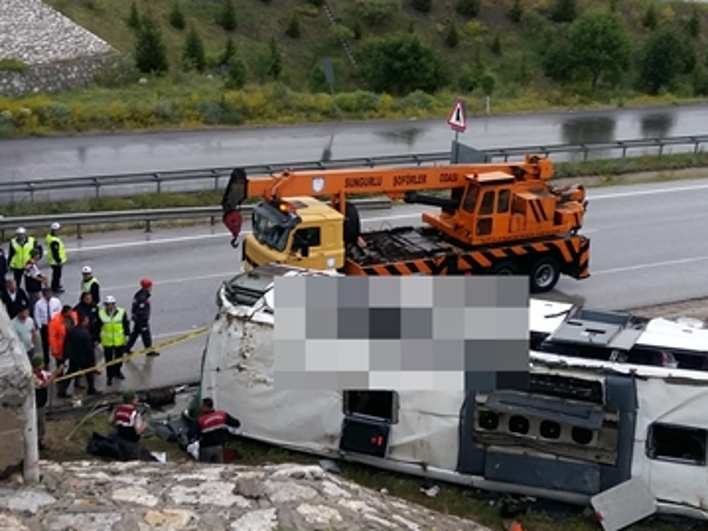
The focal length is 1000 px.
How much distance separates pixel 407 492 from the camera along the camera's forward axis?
37.1ft

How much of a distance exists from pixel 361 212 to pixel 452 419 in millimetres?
13124

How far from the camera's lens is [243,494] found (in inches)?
270

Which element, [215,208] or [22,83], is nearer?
[215,208]

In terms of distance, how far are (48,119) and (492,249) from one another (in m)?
18.7

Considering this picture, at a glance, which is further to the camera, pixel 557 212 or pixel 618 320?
pixel 557 212

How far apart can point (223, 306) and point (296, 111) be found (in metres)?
23.7

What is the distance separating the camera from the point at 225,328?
11605 millimetres

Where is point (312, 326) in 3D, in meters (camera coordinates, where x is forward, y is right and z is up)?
(10.96, -0.44, -0.66)

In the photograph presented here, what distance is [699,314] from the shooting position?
18.0 metres

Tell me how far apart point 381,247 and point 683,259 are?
316 inches

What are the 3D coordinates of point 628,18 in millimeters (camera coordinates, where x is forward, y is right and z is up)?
(61077, 17213, 15522)

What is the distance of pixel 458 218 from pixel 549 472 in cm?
708

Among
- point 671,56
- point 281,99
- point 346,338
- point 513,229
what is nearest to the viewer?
point 346,338

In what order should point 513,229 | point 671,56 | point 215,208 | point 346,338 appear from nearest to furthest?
point 346,338, point 513,229, point 215,208, point 671,56

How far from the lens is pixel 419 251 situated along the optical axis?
1694 centimetres

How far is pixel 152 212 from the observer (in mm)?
22233

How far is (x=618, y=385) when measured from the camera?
10.4 metres

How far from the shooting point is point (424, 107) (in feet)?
123

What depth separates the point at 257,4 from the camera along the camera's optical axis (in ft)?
177

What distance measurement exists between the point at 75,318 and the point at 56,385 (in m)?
0.90

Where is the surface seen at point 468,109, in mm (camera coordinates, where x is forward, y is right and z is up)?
(38641, 4472, 6100)
